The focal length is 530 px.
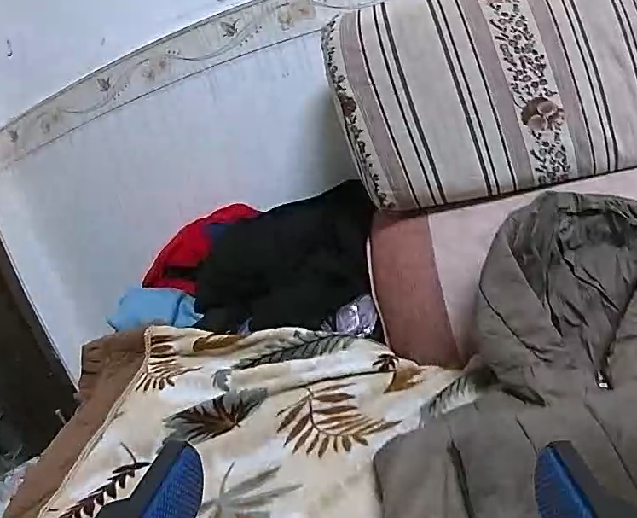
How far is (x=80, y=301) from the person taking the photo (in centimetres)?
122.6

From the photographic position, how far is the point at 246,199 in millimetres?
1043

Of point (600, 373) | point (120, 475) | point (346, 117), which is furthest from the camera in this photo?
point (346, 117)

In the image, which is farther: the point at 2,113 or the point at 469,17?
the point at 2,113

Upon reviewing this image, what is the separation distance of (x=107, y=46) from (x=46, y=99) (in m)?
0.198

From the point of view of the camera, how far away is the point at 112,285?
1.186 m

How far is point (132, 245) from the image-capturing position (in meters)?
1.134

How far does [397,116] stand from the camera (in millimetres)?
710

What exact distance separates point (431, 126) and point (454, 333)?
0.294 m

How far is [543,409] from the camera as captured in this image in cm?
41.7

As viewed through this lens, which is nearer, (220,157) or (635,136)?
(635,136)

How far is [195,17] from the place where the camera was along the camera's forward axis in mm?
921

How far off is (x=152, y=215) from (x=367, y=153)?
0.563 meters

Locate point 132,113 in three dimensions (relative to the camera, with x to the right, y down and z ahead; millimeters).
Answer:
(-388, -306, 1015)

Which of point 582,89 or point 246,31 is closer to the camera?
point 582,89

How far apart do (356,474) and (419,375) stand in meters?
0.198

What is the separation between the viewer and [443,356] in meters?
0.731

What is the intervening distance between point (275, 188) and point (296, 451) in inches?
21.83

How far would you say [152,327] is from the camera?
888 mm

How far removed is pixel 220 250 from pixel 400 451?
1.835ft

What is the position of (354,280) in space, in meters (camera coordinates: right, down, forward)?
(0.057, 0.034, 0.839)

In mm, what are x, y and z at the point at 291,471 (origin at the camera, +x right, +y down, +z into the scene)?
(-36, 251, 588)

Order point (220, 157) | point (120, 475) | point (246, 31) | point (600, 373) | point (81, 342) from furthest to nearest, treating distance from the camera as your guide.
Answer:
1. point (81, 342)
2. point (220, 157)
3. point (246, 31)
4. point (120, 475)
5. point (600, 373)
